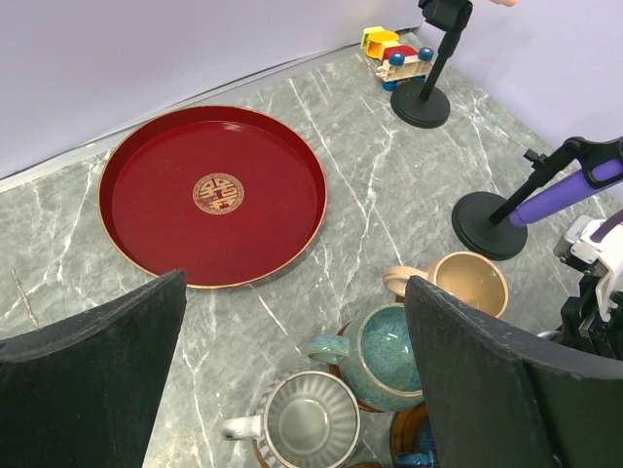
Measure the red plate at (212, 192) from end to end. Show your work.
Real size ≈ 30.0 cm
Edge pixels: (99, 196), (326, 196)
Size in pixels = 326 - 99 = 227 px
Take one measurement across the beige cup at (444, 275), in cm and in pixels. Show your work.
Real size ≈ 12.1 cm
Edge pixels: (399, 266), (507, 289)
Size in pixels = sqrt((507 - 399)^2 + (289 - 266)^2) = 110 px
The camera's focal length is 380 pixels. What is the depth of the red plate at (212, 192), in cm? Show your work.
Distance from the camera = focal length * real size / size in pixels = 380 * 30.0 / 227 = 50.2 cm
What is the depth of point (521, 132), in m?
0.701
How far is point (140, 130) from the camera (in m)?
0.543
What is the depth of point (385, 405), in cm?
37.1
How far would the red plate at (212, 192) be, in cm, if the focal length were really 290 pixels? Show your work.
Distance from the camera = focal length * real size / size in pixels = 290 * 30.0 / 227 = 38.3 cm
